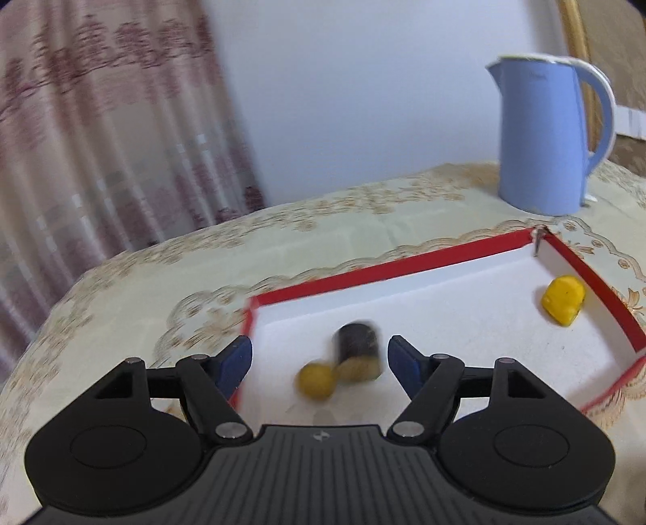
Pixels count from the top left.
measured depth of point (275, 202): 131 centimetres
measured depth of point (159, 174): 85 centimetres
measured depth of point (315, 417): 20 centimetres
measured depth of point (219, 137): 111 centimetres
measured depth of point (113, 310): 40 centimetres
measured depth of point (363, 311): 28 centimetres
